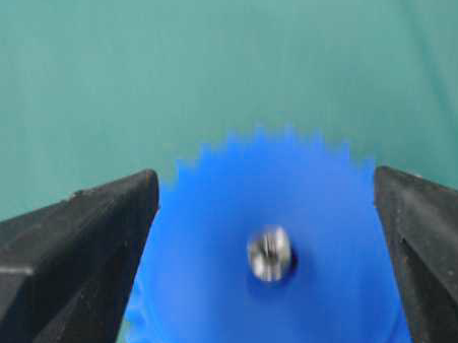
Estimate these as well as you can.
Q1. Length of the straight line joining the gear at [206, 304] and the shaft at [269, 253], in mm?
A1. Roughly 20 millimetres.

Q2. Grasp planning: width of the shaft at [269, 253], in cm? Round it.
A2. Somewhere near 1 centimetre.

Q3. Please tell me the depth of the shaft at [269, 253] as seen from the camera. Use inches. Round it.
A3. Somewhere near 6 inches.

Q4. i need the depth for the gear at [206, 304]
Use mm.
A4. 162 millimetres.

